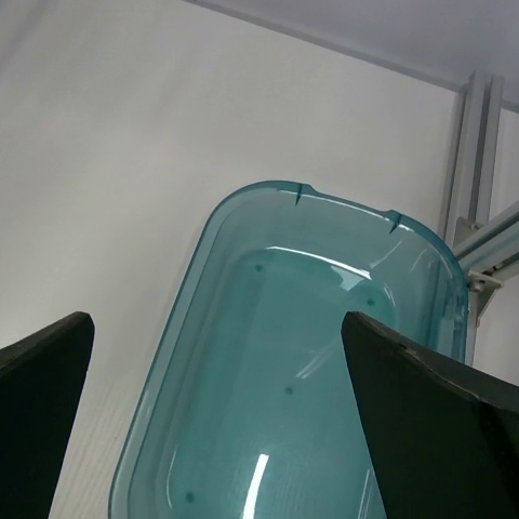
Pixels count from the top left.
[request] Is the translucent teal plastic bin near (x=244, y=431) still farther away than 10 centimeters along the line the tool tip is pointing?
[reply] No
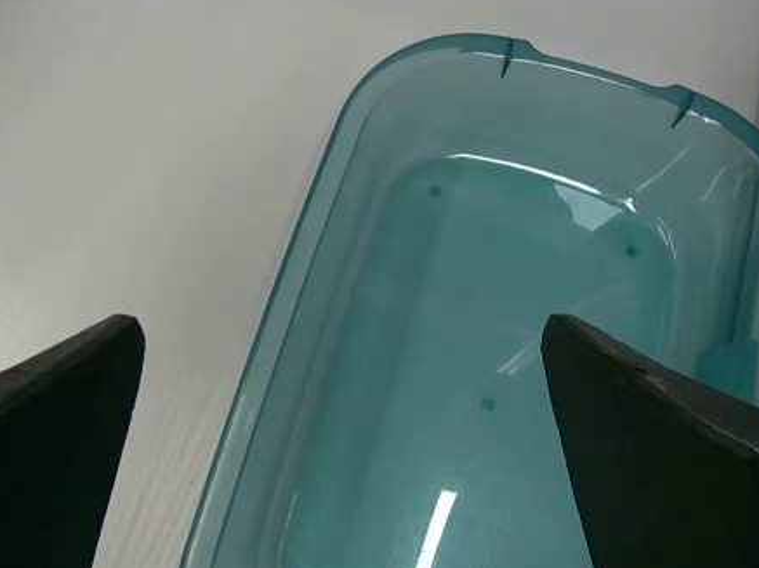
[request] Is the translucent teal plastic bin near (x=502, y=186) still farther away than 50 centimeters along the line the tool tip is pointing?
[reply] No
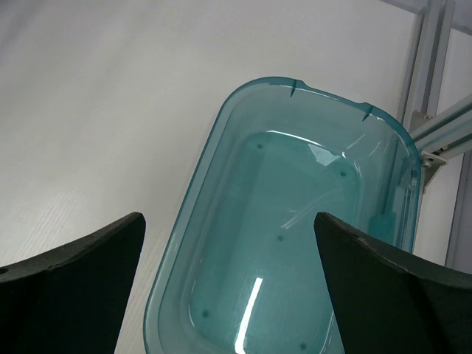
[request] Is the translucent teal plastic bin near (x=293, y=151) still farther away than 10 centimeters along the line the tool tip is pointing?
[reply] Yes
